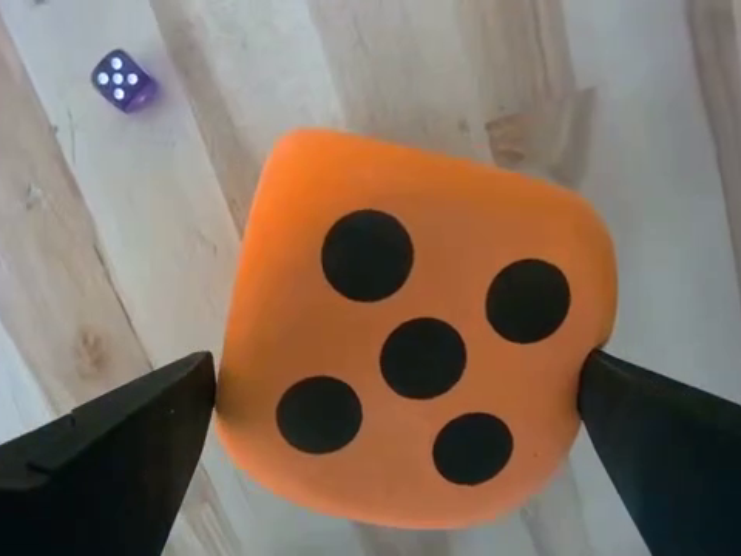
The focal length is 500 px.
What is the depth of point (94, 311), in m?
0.166
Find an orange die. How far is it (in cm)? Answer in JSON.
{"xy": [420, 318], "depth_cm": 9.1}
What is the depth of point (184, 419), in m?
0.091
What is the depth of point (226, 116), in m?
0.153
